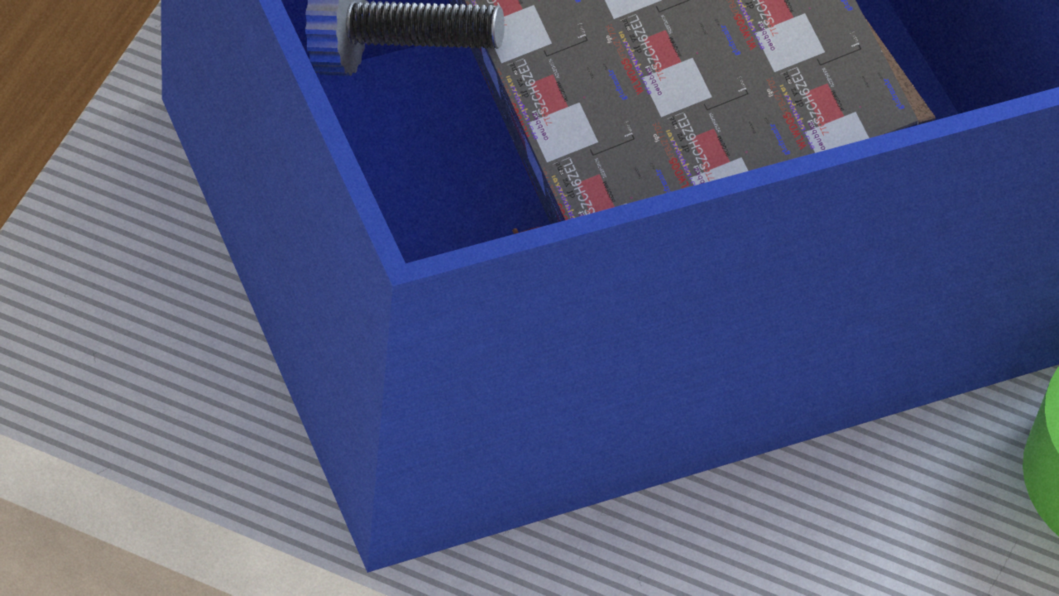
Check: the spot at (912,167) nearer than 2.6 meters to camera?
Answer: Yep
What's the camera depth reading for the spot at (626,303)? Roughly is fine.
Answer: About 1.3 meters
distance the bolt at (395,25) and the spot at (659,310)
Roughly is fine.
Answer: About 0.2 meters
